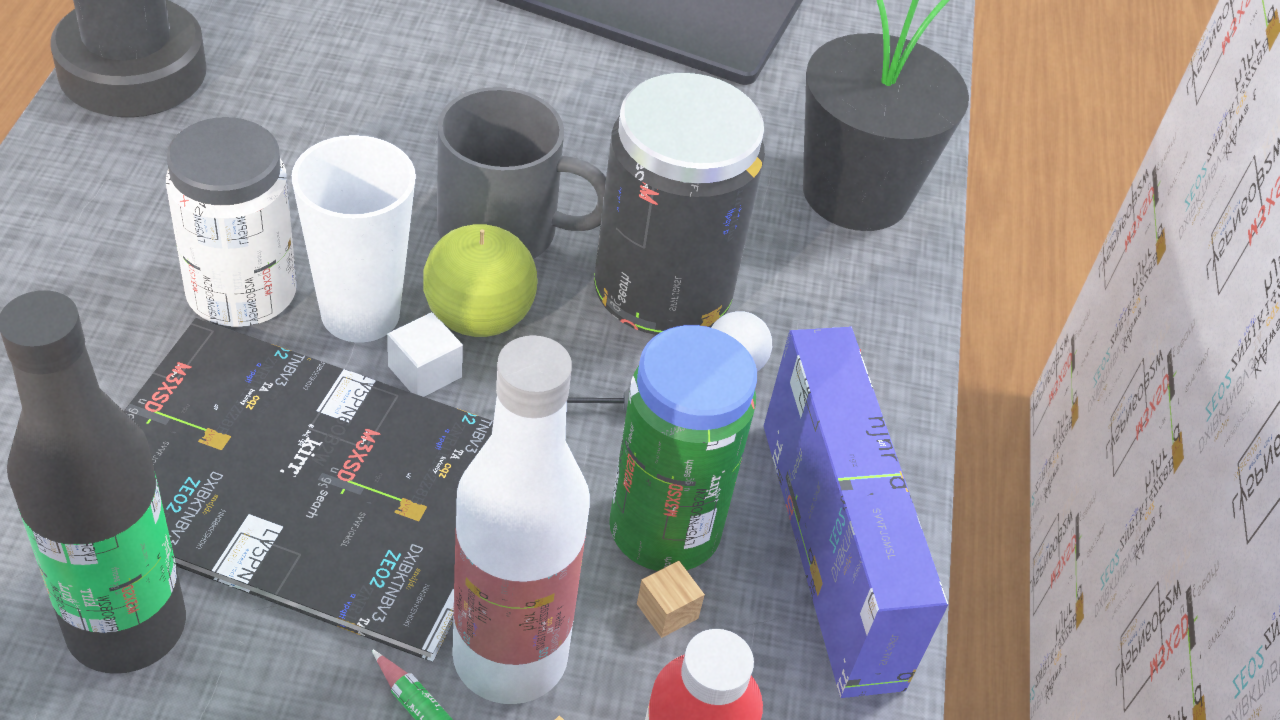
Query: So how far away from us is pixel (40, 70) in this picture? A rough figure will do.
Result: 2.07 m
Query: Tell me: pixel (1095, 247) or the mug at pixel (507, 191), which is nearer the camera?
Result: The mug at pixel (507, 191)
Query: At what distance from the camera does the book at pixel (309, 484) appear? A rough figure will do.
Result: 0.83 m
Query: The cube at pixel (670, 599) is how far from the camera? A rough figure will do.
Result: 0.79 m
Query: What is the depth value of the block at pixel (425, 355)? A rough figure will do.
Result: 0.87 m
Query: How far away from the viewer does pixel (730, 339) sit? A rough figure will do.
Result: 0.75 m
